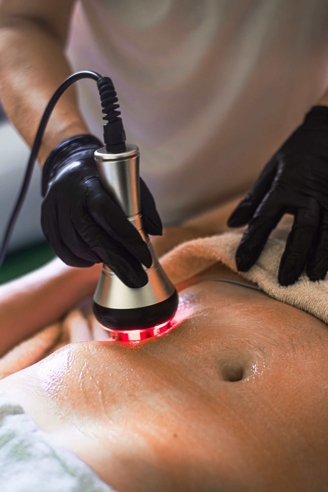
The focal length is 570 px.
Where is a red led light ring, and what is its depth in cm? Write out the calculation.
Pixel: (138, 332)
Edge pixels: (110, 336), (170, 328)
Span in the image = √((170 - 110)² + (336 - 328)²) = 61 px
Actual span ≈ 5.9 cm
Depth = focal length × actual span / span in the image = 570 × 5.9 / 61 = 55.1 cm
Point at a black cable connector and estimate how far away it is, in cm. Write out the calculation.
Pixel: (111, 117)
Edge pixels: (104, 76), (117, 151)
Span in the image = √((117 - 104)² + (151 - 76)²) = 76 px
Actual span ≈ 6.7 cm
Depth = focal length × actual span / span in the image = 570 × 6.7 / 76 = 50.2 cm
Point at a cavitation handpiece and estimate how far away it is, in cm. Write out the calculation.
Pixel: (109, 288)
Edge pixels: (118, 152), (139, 338)
Span in the image = √((139 - 118)² + (338 - 152)²) = 187 px
Actual span ≈ 17.4 cm
Depth = focal length × actual span / span in the image = 570 × 17.4 / 187 = 53.0 cm
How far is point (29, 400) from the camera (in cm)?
49.4
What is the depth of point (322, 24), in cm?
80.2
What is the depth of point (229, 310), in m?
0.591
